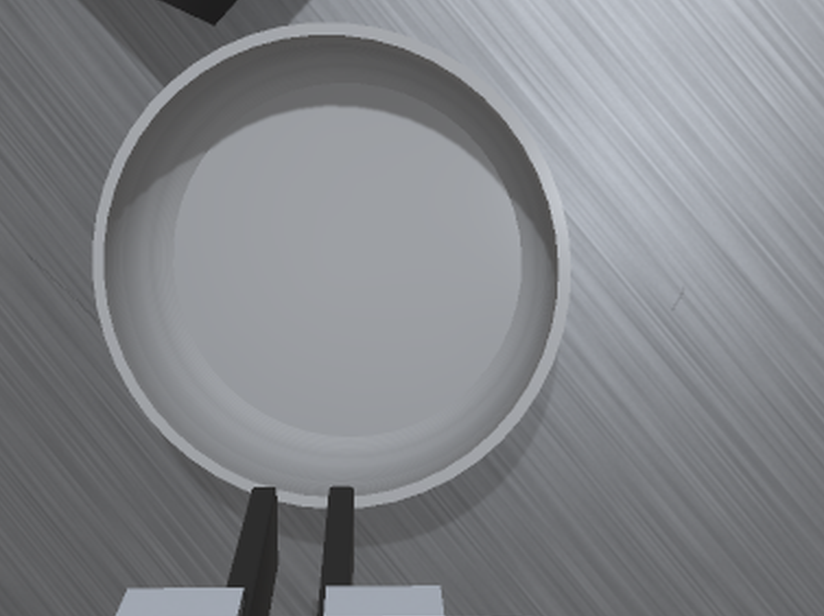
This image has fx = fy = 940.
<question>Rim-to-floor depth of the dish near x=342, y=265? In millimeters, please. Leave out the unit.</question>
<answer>18</answer>
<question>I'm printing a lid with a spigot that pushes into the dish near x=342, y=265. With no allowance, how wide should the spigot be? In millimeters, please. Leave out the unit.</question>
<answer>89</answer>
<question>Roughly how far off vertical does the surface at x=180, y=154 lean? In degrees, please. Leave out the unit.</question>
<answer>34</answer>
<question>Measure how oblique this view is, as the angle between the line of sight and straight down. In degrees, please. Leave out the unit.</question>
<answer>11</answer>
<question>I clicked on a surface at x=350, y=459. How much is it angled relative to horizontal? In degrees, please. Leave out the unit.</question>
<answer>58</answer>
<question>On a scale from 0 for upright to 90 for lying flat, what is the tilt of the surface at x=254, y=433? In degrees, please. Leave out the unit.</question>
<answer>34</answer>
